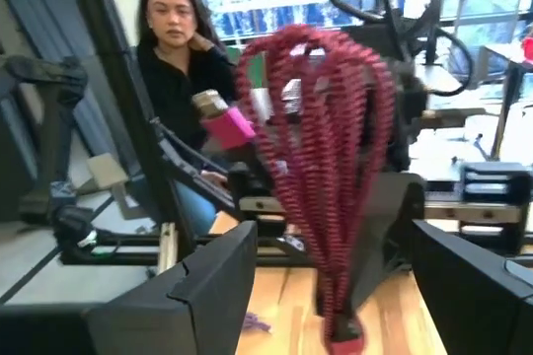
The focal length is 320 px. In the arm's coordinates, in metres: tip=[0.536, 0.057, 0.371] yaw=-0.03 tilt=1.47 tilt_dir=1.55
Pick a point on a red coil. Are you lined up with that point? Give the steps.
Red coil: pixel (324, 180)
Spot straight below the gripper: (345, 324)
Error right in the image ≈ -0.003 m
Error up in the image ≈ 0.009 m
Image right, in the arm's axes = (cos(yaw), sin(yaw)) = (cos(-0.03), sin(-0.03)) = (1.000, -0.030)
Image up, in the arm's axes = (-sin(yaw), cos(yaw)) = (0.030, 1.000)
Move = error right × image right + error up × image up = -0.003 × (1.000, -0.030) + 0.009 × (0.030, 1.000) = (-0.003, 0.009) m
Target = tip + move = (0.536, 0.057) + (-0.003, 0.009) = (0.533, 0.066) m
Length of the move = √((-0.003)² + 0.009²) = 0.009 m
Lined up (within 0.02 m)? 0.009 < 0.02, so yes
